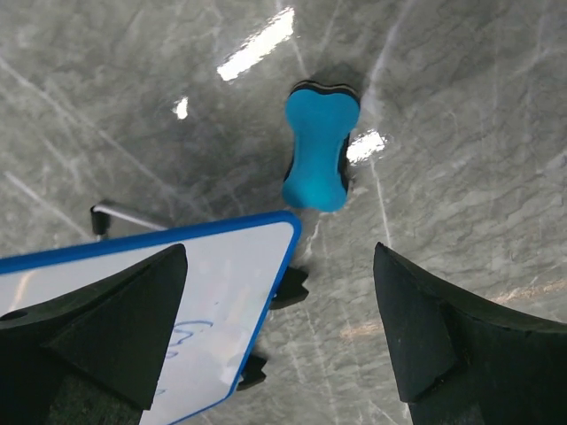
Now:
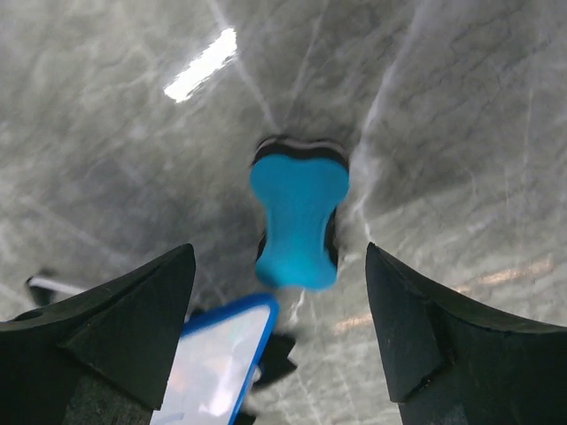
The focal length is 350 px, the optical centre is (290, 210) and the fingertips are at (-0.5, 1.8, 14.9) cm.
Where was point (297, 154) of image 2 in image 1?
[321, 91]
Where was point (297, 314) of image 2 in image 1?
[311, 248]
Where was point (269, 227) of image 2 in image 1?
[296, 151]
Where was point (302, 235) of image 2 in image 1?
[321, 158]
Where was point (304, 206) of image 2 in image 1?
[325, 131]
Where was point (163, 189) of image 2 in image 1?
[214, 126]
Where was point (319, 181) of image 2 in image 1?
[336, 111]
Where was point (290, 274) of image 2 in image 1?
[310, 196]
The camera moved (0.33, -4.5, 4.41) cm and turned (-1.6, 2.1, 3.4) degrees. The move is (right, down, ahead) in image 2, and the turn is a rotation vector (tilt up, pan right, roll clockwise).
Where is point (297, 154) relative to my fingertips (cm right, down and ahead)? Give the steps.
Match in image 1: (321, 91)
Lens distortion: small
With the camera's turn undone = (321, 91) rotated by (1.6, -2.1, -3.4) degrees = (301, 79)
Disparity in y = 79 - 154 = -75 px
Pixels from centre = 79 - 210 = -131 px
Depth = (focal length * move down - pixels from centre * move ahead) / disparity = (350 * (-4.5) - (-131) * 4.41) / (-75) = (-1575 - (-577.71)) / (-75) = -997.29 / (-75) = 13.3 cm
Right of the camera = (x - centre x) * depth / focal length = (297 - 290) * 13.3 / 350 = 0.3 cm
Down from the camera = (y - centre y) * depth / focal length = (154 - 210) * 13.3 / 350 = -2.1 cm
Offset = (right, down, depth) - fingertips = (0.3, -2.1, 13.3) - (-0.5, 1.8, 14.9) = (0.8, -3.9, -1.6) cm
Is that point where the fingertips would close? no
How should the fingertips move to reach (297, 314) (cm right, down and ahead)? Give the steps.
Match in image 1: (311, 248)
Lens distortion: small
With the camera's turn undone = (311, 248) rotated by (1.6, -2.1, -3.4) degrees = (300, 237)
Disparity in y = 237 - 314 = -77 px
Pixels from centre = 237 - 210 = 27 px
Depth = (focal length * move down - pixels from centre * move ahead) / disparity = (350 * (-4.5) - 27 * 4.41) / (-77) = (-1575 - 119.07) / (-77) = -1694.07 / (-77) = 22.0 cm
Right of the camera = (x - centre x) * depth / focal length = (297 - 290) * 22.0 / 350 = 0.4 cm
Down from the camera = (y - centre y) * depth / focal length = (314 - 210) * 22.0 / 350 = 6.5 cm
Offset = (right, down, depth) - fingertips = (0.4, 6.5, 22.0) - (-0.5, 1.8, 14.9) = (0.9, 4.7, 7.1) cm
Is that point where the fingertips would close? no
